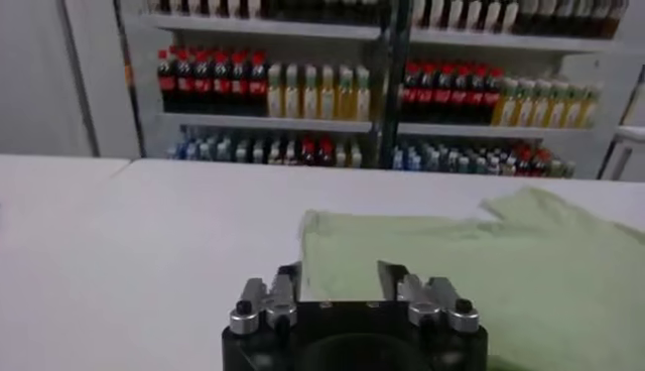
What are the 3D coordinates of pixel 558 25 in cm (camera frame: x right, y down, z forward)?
(93.3, -65.2, 130.1)

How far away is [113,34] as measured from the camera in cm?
174.2

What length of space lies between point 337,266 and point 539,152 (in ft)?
4.87

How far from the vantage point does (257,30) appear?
1238 mm

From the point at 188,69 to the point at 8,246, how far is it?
101.5 cm

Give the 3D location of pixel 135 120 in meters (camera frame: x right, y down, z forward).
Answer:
(-0.713, -0.268, 1.259)

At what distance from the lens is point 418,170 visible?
1464mm

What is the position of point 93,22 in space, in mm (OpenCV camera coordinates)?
(-1199, -878, 1721)

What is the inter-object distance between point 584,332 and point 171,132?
164.5cm

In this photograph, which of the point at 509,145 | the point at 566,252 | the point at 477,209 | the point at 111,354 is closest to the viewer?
the point at 111,354

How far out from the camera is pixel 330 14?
126.4cm

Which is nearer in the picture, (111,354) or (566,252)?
(111,354)

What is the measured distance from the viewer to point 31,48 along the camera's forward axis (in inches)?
68.81

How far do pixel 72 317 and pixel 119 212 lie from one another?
0.21m

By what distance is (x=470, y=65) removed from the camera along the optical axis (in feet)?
4.77

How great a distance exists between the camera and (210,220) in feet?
1.68

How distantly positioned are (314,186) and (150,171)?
1.074 ft

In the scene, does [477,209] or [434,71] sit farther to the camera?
[434,71]

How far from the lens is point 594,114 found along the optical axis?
1.40 metres

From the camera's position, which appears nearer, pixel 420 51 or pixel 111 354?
pixel 111 354

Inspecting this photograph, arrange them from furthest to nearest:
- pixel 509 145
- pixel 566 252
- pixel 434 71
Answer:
pixel 509 145 > pixel 434 71 > pixel 566 252

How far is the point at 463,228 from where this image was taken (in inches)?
20.34

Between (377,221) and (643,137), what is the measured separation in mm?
1259
